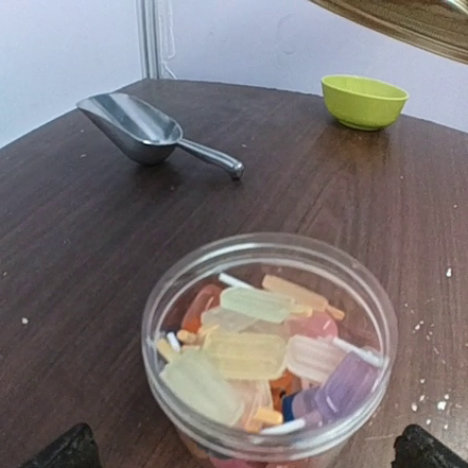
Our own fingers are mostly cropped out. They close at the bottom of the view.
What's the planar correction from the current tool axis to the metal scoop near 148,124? left: 9.6 cm; up: 8.0 cm
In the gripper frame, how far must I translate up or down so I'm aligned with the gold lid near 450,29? up: 11.5 cm
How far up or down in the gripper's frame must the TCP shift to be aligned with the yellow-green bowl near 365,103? up: 10.6 cm
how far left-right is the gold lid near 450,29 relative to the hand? right: 5.2 cm
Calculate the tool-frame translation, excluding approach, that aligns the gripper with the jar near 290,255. right: 1.7 cm; up: 3.2 cm
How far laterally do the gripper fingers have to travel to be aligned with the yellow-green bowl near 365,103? right: 13.4 cm
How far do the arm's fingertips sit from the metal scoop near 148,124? 30.7 cm
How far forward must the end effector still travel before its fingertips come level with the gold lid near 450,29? 2.5 cm
